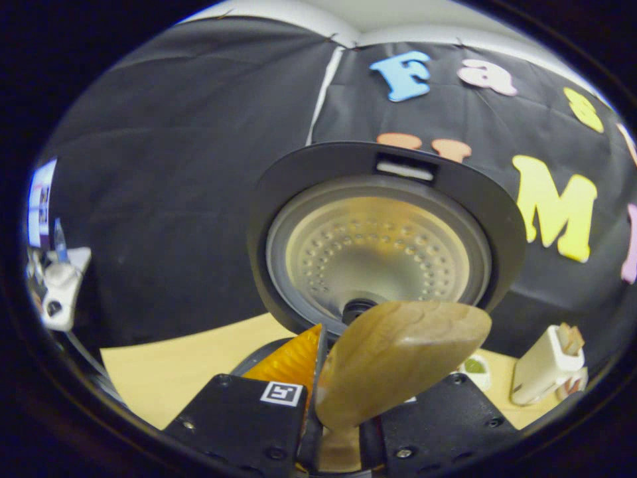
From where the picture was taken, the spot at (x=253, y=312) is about 790 millimeters away.
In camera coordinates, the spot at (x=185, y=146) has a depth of 689 millimeters.
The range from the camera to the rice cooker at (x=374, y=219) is 135 millimeters.
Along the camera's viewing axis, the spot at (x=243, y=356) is 439 millimeters out.
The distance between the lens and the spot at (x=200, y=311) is 832 millimeters.
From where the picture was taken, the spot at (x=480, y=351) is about 366 millimeters away.
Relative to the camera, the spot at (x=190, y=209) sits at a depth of 776 millimeters.
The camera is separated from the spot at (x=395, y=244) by 143 millimeters.
